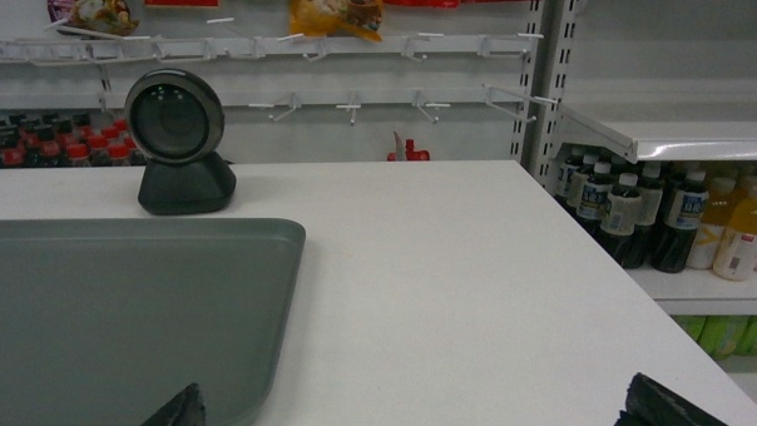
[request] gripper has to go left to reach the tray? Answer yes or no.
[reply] yes
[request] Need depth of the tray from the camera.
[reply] around 35.0 cm
